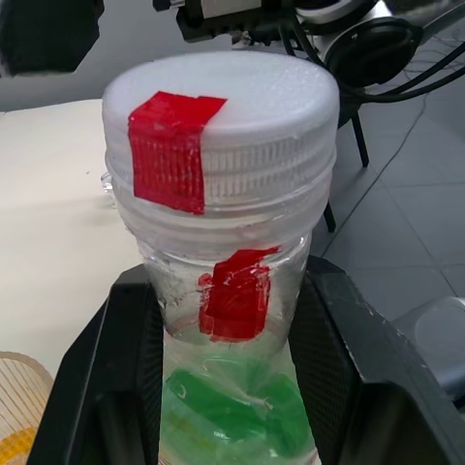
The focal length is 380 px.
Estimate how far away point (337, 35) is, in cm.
27.0
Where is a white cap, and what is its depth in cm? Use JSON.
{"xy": [267, 144], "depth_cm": 5.3}
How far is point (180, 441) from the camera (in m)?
0.095
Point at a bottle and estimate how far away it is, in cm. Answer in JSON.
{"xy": [220, 138], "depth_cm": 5.2}
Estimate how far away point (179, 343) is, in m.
0.082
